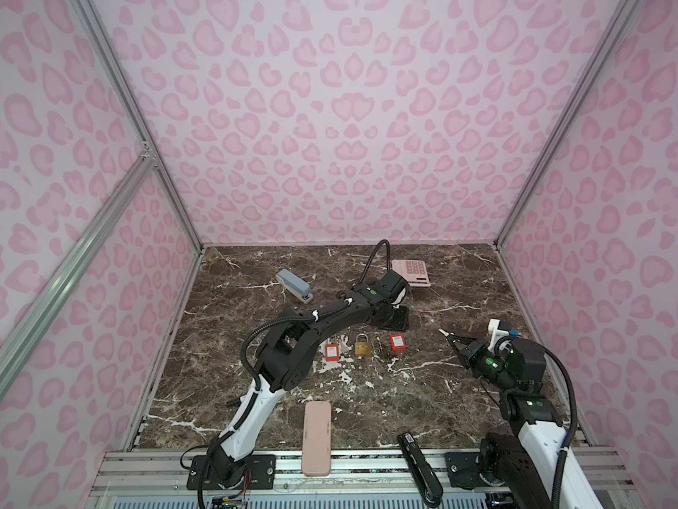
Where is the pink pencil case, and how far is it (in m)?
(317, 418), 0.804 m
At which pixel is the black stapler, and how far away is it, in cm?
(426, 479), 69.2 cm
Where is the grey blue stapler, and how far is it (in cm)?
(298, 287), 103.3 cm
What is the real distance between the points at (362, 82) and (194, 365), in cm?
91.8
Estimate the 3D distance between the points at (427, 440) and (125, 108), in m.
1.162
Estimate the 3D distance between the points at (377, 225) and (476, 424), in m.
0.719
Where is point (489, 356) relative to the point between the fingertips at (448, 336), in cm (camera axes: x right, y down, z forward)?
5.3, 2.4, -10.4
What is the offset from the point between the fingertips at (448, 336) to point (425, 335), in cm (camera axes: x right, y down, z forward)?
-0.8, 3.1, 17.2
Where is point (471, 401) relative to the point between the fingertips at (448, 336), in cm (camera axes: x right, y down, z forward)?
7.9, 18.4, 4.5
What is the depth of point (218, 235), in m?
1.241
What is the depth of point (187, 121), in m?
0.903
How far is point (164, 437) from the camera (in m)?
0.804
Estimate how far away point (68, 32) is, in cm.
67.6
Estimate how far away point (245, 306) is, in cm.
105.7
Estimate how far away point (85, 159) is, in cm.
72.9
